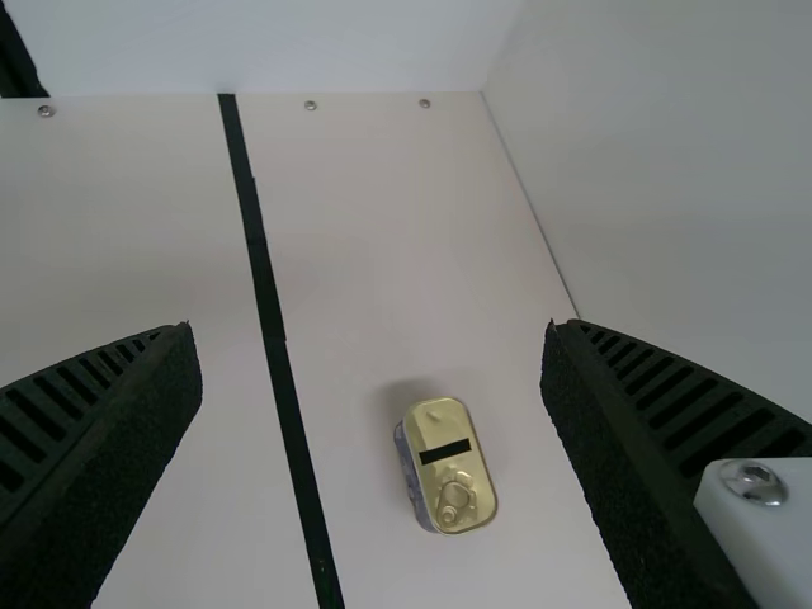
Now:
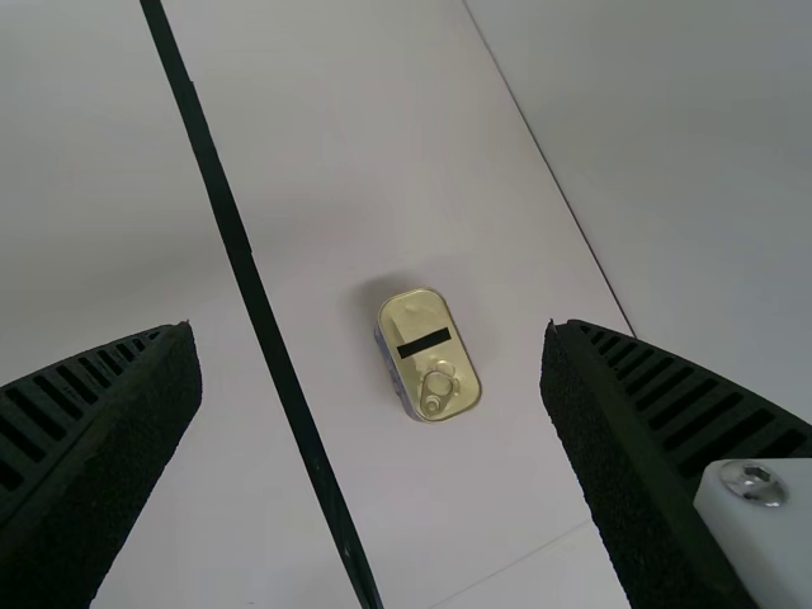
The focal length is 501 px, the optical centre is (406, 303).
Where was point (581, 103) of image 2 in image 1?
[604, 242]
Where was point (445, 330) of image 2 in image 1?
[466, 441]
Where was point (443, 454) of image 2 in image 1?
[450, 570]
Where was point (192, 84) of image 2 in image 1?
[253, 181]
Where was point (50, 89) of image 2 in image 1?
[126, 171]
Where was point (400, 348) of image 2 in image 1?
[422, 454]
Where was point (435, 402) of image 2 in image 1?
[451, 514]
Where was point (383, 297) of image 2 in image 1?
[409, 402]
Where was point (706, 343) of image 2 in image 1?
hidden
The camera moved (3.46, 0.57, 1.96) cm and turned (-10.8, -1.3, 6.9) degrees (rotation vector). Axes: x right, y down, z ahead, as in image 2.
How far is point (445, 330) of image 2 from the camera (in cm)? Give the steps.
Same point in image 1: (466, 441)
Lens distortion: small
Corrected for the turn = (466, 441) rotated by (10.8, 1.3, -6.9) degrees = (486, 335)
Shift in x = 486 − 445 = 41 px
Pixels from centre = 486 − 406 = 80 px
Depth = (focal length × move right − pixels from centre × move ahead) / shift = (501 × 3.46 − 80 × 1.96) / 41 = (1733.46 − 156.8) / 41 = 1576.66 / 41 = 38.5 cm
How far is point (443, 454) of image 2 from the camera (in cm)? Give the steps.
Same point in image 1: (450, 570)
Lens distortion: small
Corrected for the turn = (450, 570) rotated by (10.8, 1.3, -6.9) degrees = (482, 452)
Shift in x = 482 − 443 = 39 px
Pixels from centre = 482 − 406 = 76 px
Depth = (focal length × move right − pixels from centre × move ahead) / shift = (501 × 3.46 − 76 × 1.96) / 39 = (1733.46 − 148.96) / 39 = 1584.5 / 39 = 40.6 cm
